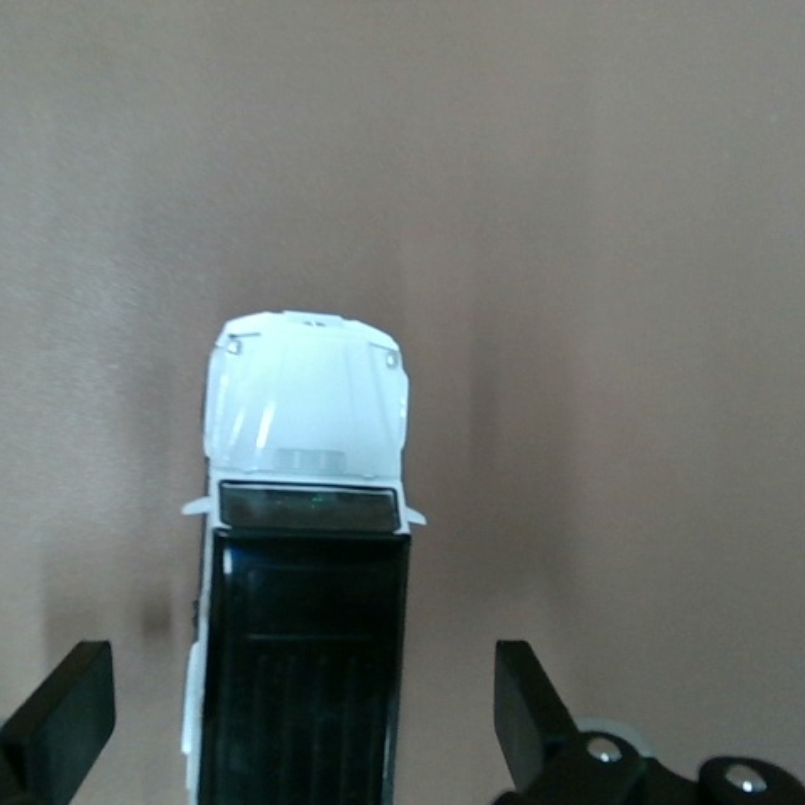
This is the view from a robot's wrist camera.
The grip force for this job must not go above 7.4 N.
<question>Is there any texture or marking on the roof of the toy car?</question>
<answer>Yes, the roof has faint parallel ridges running along its length.</answer>
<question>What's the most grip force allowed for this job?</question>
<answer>The grip force can go up to 7.4 N.</answer>
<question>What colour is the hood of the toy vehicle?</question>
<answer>White</answer>
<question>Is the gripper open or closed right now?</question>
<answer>The gripper is open, with a wide gap between its fingers.</answer>
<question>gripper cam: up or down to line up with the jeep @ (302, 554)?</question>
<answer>Up.</answer>
